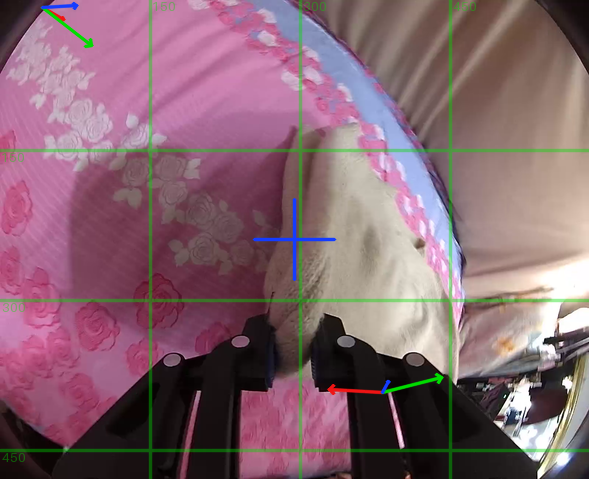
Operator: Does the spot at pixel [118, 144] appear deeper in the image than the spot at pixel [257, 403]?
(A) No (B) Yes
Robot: A
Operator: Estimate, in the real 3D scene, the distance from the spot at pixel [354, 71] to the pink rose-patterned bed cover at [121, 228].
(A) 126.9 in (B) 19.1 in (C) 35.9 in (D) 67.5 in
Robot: B
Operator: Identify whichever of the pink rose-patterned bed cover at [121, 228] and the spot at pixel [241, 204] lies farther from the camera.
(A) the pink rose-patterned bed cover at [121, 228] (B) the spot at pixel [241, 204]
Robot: B
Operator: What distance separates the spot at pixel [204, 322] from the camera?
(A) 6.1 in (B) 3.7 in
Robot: A
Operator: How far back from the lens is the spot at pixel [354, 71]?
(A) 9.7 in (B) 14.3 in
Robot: B
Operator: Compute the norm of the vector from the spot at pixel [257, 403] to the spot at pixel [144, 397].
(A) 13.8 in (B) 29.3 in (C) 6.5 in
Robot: C
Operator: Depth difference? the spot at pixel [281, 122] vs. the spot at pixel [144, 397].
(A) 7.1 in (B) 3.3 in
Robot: A
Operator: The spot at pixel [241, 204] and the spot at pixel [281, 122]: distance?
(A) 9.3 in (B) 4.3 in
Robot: B
